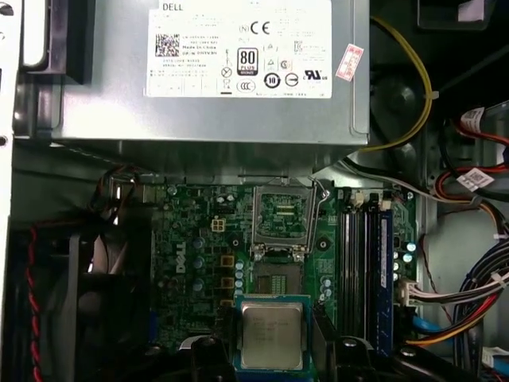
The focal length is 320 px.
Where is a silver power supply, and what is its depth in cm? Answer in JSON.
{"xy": [215, 72], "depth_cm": 13.2}
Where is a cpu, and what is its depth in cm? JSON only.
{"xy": [272, 333], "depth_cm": 14.6}
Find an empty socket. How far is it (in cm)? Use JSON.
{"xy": [278, 282], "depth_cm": 26.9}
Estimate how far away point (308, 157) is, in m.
0.169
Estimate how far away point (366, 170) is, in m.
0.270
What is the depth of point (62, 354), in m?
0.126
